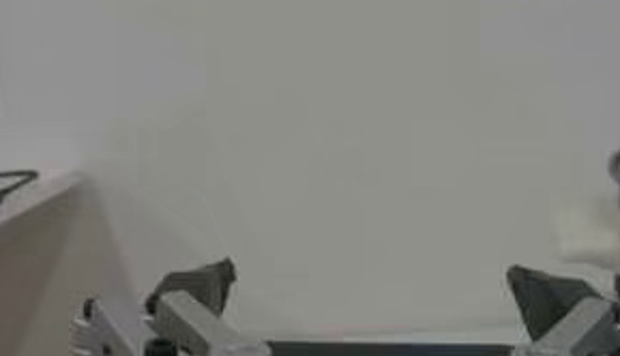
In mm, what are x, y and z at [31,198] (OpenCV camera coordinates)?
(-246, 17, 643)

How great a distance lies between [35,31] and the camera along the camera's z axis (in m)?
0.728

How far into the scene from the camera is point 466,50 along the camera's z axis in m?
0.666

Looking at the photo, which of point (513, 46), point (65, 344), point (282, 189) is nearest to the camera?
point (513, 46)

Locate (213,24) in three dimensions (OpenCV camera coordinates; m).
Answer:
(-0.096, -0.153, 0.698)

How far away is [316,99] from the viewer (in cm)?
69.9

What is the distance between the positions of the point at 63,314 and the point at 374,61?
43.3 centimetres

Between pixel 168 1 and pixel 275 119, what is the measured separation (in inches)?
6.27

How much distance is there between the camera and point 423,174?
699mm

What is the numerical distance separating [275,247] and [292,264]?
2.5cm

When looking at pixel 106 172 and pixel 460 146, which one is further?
pixel 106 172

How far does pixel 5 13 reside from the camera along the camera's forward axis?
0.729m

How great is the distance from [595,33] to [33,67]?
56.4cm

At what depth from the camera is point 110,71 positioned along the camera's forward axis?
725mm

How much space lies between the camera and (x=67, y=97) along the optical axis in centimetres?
73.8

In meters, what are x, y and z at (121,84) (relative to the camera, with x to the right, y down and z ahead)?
(-0.192, -0.096, 0.726)

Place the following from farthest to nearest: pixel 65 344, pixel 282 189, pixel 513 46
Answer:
pixel 65 344
pixel 282 189
pixel 513 46

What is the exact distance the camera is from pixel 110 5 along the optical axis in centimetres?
71.0

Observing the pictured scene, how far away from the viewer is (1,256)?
2.587 feet

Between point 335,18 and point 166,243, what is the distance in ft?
0.963

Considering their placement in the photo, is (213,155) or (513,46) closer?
(513,46)

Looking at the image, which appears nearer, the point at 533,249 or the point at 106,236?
the point at 533,249

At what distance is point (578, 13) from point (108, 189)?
504mm
